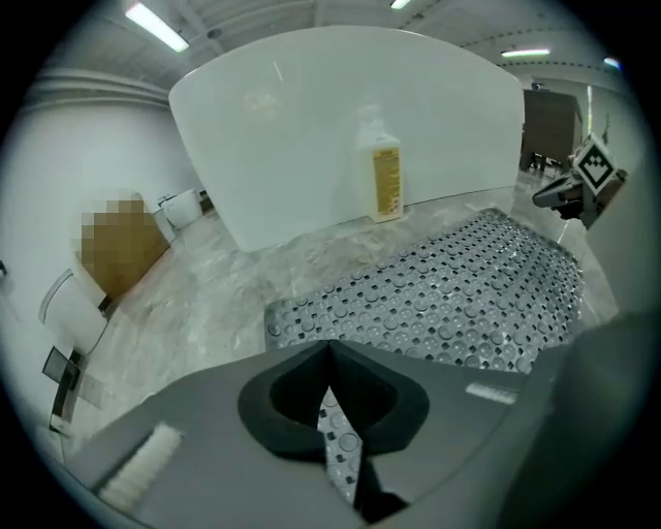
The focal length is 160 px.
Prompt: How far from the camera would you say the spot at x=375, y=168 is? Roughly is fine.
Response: 13 in.

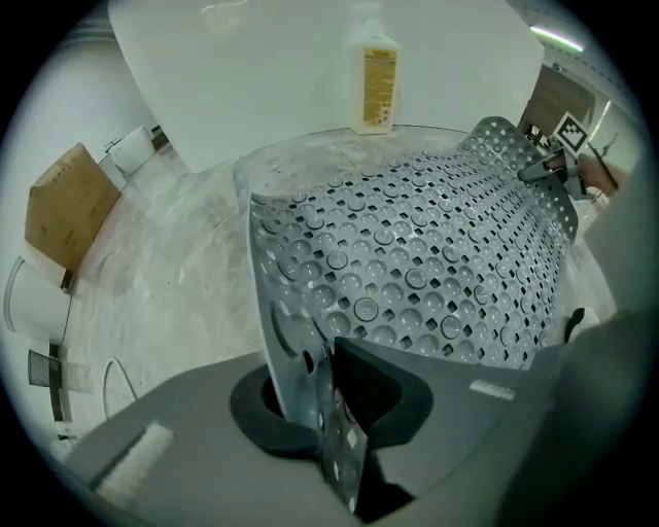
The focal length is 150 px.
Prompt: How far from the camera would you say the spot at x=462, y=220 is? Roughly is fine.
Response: 6 in.

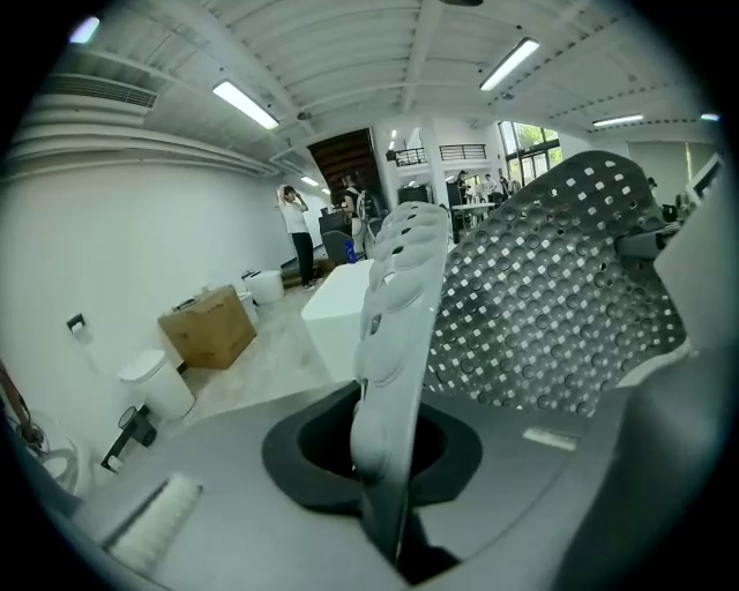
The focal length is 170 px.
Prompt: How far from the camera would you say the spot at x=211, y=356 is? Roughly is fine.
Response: 47 in.

